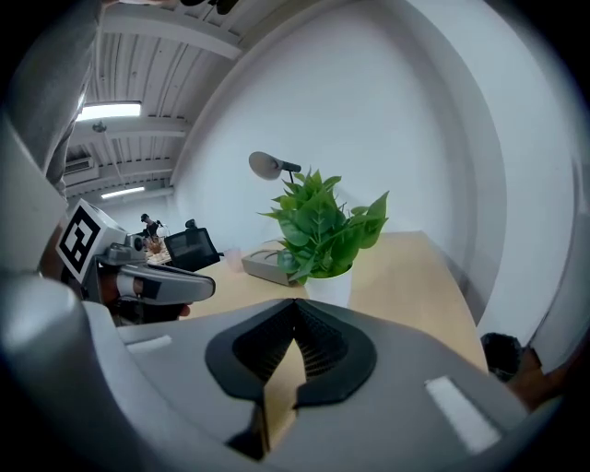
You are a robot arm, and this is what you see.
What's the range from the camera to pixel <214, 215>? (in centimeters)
177.1 cm
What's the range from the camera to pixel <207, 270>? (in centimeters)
61.3 cm
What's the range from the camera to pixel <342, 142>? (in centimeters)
66.9 cm
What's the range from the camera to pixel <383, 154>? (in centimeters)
57.1 cm
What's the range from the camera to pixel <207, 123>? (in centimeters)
140.3 cm
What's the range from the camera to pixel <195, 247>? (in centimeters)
122.2 cm
